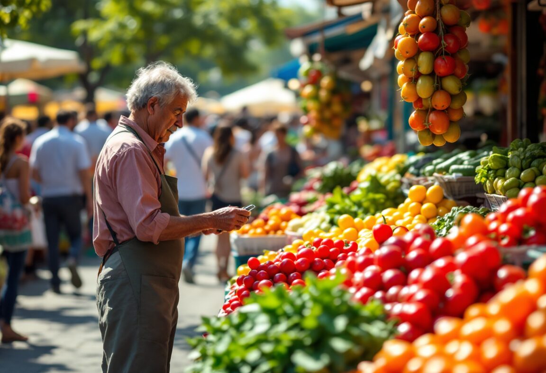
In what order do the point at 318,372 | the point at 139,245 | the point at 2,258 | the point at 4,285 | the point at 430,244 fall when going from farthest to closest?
the point at 2,258
the point at 4,285
the point at 139,245
the point at 430,244
the point at 318,372

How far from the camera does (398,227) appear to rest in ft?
11.9

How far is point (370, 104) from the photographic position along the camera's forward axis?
15.6 m

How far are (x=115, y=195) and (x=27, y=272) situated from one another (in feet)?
21.8

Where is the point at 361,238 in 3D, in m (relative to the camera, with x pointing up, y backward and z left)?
(-0.34, -4.15, -0.58)

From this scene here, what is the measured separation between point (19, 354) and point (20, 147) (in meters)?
2.25

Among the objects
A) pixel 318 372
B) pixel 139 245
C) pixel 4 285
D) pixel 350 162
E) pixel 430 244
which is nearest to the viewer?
pixel 318 372

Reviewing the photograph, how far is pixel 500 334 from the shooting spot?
81.3 inches

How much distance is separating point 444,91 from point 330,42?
6.35m

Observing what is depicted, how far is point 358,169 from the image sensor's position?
8.14 m

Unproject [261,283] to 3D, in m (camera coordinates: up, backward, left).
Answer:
(-0.52, -3.40, 0.06)

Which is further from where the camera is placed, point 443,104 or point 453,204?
point 453,204

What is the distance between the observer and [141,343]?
3217mm

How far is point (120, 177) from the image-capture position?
3.18 m

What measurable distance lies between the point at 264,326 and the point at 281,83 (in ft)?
75.6

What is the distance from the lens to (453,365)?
2.01m

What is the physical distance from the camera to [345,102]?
9180 mm

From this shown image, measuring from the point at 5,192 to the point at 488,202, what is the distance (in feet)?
16.6

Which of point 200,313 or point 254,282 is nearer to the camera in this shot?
point 254,282

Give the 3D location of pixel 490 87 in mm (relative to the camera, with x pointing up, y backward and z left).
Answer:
(1869, -12000, -4099)

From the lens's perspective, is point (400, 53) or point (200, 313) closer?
point (400, 53)

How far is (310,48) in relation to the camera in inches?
390

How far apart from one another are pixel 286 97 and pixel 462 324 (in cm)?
2230
